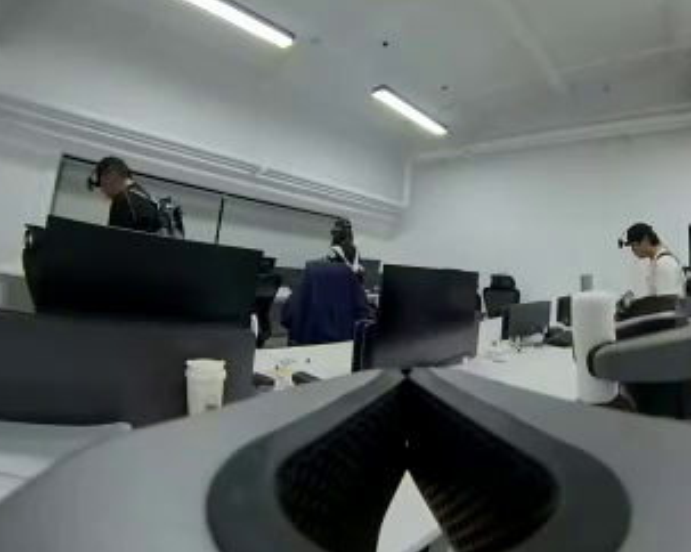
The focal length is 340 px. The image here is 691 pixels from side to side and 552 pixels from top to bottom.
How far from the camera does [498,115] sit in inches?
161.11

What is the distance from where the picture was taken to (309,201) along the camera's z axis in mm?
4452

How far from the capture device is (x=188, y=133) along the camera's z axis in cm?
339.2

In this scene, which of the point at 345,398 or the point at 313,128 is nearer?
the point at 345,398

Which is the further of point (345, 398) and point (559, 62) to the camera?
point (559, 62)

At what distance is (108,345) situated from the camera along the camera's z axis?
29.64 inches

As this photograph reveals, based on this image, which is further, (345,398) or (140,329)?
(140,329)

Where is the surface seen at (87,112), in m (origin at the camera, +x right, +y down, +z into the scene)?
(-2.340, -1.290, 2.522)

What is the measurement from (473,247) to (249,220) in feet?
9.781

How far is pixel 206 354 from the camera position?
909 mm

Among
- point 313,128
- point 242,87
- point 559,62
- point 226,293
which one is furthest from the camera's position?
point 313,128

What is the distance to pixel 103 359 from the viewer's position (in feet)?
2.461

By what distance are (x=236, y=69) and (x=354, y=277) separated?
10.118 ft

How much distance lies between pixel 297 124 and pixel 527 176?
3.092m

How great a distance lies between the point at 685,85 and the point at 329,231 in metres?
5.065

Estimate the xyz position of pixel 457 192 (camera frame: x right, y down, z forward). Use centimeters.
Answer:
(159.3, -116.4, 463.2)

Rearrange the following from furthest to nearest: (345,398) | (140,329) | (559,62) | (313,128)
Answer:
(313,128)
(559,62)
(140,329)
(345,398)

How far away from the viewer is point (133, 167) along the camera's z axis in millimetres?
3506

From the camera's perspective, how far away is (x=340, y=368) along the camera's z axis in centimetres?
152.0

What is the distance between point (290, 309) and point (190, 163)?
2455 millimetres

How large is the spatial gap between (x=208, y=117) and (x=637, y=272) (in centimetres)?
503.9

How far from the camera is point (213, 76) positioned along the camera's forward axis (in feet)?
11.241

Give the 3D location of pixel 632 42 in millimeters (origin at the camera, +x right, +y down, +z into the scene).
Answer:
(2836, -2208, 2150)
